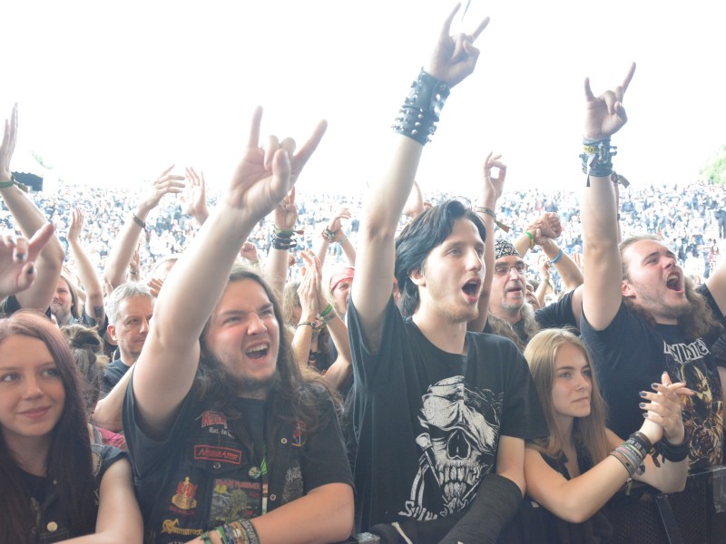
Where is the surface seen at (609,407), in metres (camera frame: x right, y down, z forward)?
(0.99, 0.55, 2.71)

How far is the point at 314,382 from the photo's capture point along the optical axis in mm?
2051

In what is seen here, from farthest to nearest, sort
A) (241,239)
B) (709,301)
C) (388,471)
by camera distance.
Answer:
(709,301) → (388,471) → (241,239)

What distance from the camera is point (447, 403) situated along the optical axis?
2051mm

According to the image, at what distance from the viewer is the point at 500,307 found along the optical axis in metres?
3.61

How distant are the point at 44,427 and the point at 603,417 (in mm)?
1848

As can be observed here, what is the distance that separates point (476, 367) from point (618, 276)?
918mm

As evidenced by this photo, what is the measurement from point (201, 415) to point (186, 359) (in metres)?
0.23

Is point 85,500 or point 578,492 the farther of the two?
point 578,492

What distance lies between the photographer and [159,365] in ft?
5.24

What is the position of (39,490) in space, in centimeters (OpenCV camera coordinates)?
(-80, 54, 167)

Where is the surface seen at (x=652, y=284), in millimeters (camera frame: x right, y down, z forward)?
(1269, 54, 2951)

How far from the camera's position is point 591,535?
2133mm

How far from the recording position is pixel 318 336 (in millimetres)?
3328

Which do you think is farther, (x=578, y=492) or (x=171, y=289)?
(x=578, y=492)

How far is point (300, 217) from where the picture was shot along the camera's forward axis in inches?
1028

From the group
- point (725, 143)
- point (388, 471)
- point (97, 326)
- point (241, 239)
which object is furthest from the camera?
point (725, 143)

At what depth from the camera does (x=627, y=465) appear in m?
2.14

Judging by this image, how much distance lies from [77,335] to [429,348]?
1621mm

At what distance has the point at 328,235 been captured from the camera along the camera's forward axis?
3.94m

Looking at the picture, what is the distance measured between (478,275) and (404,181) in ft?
1.43

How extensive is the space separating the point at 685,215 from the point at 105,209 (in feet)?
66.9

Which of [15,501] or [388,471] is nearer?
[15,501]
